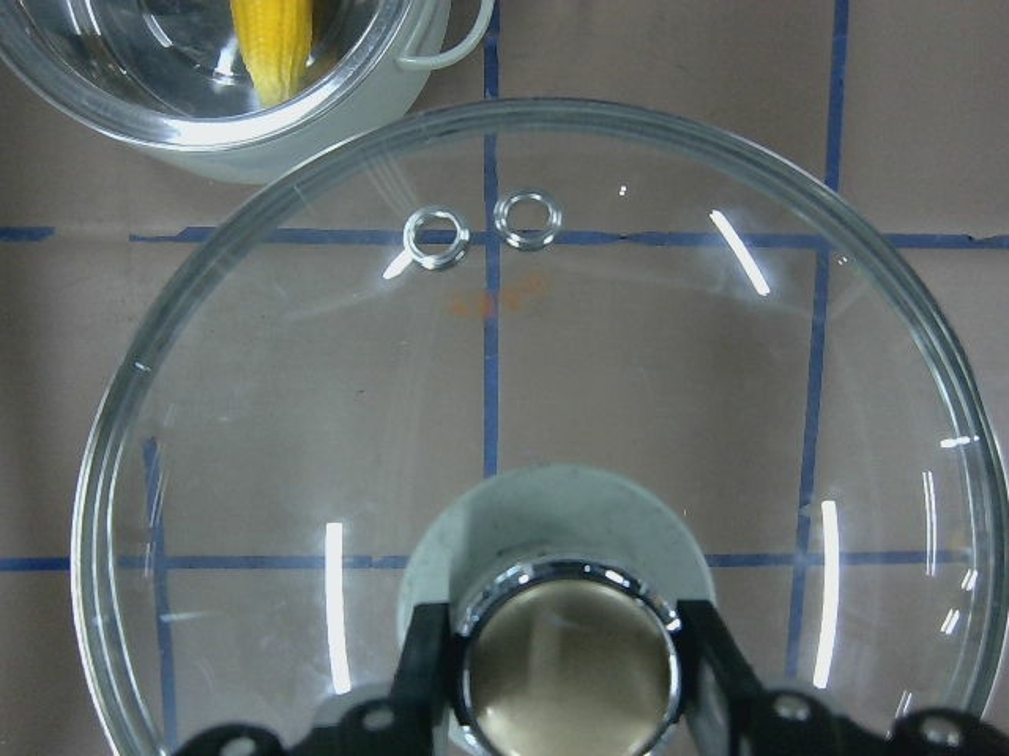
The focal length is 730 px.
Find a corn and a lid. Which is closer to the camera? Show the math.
Corn: pixel (271, 27), depth ≈ 41.3 cm
Lid: pixel (492, 290), depth ≈ 51.6 cm
Comparison: 41.3 < 51.6
Closer: corn
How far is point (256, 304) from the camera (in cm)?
50.2
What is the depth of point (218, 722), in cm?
51.2
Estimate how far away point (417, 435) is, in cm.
52.6
